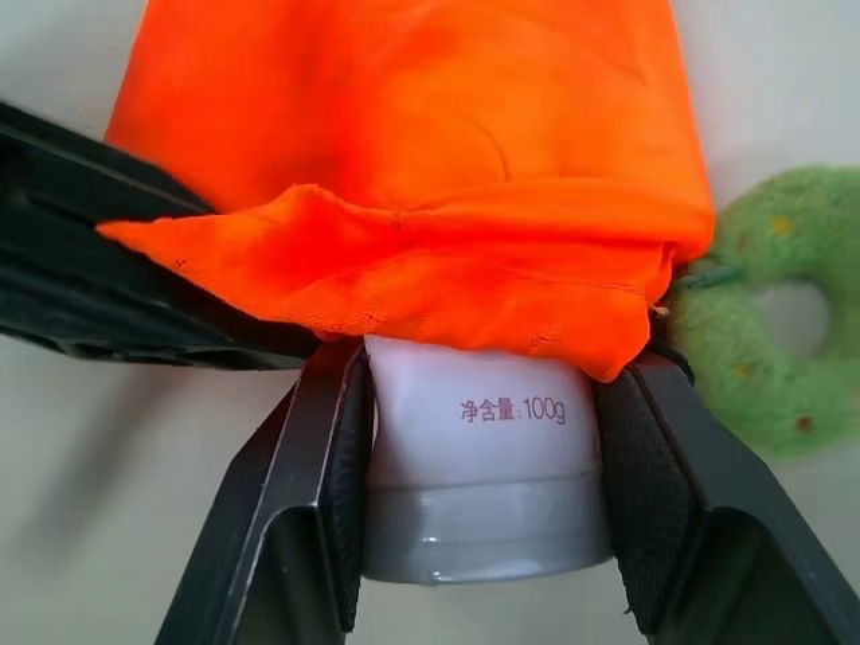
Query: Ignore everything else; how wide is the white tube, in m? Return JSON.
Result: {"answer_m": 0.033}
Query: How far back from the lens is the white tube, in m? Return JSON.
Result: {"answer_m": 0.071}
